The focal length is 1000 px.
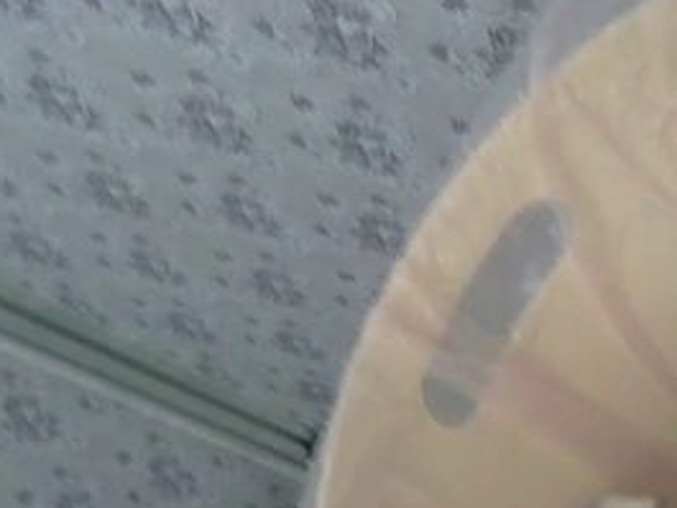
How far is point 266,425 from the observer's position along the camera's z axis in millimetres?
920

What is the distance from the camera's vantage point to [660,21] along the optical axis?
30.1 cm

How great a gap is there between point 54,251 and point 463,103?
1.169 feet

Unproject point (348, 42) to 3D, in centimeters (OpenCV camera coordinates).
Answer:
(0.6, -10.4, 50.1)

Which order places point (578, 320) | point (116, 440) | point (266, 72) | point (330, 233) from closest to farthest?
point (578, 320), point (266, 72), point (330, 233), point (116, 440)

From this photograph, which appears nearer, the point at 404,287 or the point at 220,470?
the point at 404,287

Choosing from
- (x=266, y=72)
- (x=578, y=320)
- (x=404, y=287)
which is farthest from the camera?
(x=266, y=72)

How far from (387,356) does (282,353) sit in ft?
1.593

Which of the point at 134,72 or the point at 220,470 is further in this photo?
the point at 220,470

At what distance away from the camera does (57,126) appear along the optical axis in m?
0.616

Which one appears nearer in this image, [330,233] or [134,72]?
[134,72]

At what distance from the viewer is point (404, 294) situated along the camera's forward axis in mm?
338

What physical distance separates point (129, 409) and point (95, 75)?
376 millimetres

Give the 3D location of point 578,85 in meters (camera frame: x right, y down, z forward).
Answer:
(0.079, -0.055, 0.322)

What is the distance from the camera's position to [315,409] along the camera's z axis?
2.940 feet

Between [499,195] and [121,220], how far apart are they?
0.403m

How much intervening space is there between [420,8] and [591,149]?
16.4 cm

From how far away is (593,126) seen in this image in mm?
331

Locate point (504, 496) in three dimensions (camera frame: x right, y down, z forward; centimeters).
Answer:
(6.0, 8.8, 35.2)

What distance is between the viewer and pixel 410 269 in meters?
0.339

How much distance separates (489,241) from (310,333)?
0.439 meters

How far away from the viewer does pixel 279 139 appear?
1.900 feet

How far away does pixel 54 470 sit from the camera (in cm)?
80.9
